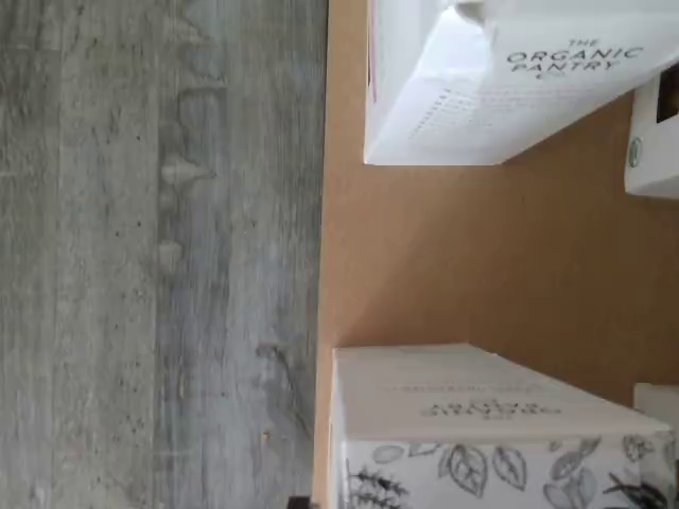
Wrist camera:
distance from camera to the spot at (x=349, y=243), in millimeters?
304
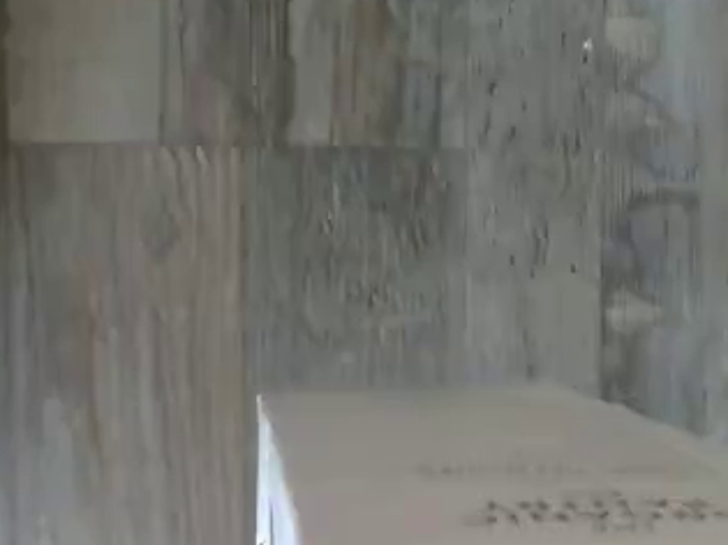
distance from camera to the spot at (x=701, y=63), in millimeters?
556
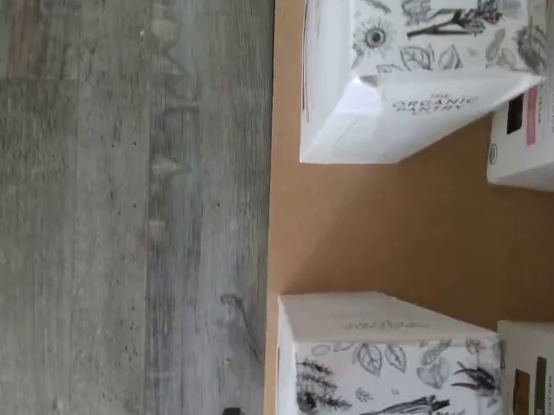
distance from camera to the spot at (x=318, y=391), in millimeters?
158
